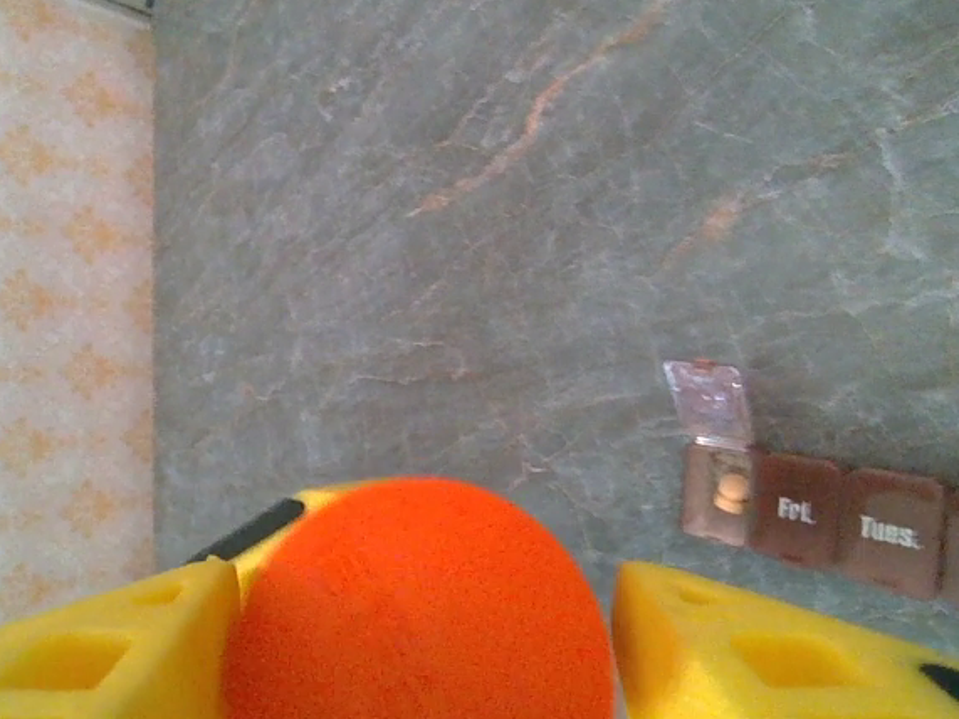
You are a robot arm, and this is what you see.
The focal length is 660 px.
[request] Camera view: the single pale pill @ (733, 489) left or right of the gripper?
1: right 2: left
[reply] 1: right
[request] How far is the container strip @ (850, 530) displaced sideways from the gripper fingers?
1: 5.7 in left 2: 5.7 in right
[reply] 2: 5.7 in right
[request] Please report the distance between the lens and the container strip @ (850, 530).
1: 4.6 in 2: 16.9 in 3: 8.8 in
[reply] 3: 8.8 in
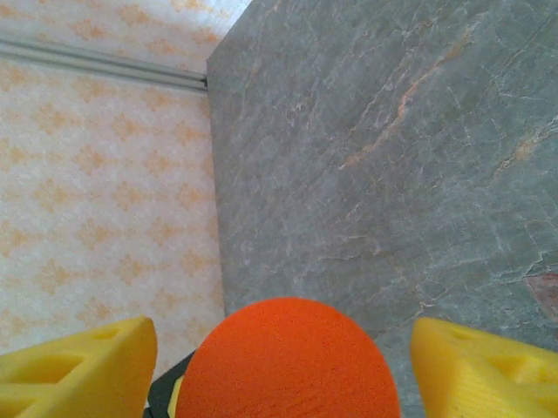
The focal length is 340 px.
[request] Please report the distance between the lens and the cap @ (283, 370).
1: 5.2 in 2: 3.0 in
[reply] 2: 3.0 in
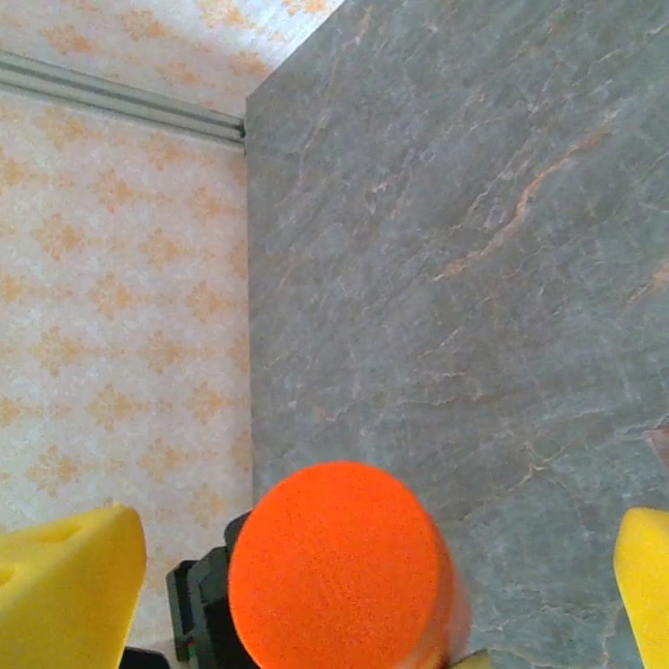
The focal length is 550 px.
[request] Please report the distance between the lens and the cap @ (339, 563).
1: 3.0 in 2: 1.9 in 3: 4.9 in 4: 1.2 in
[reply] 3: 4.9 in
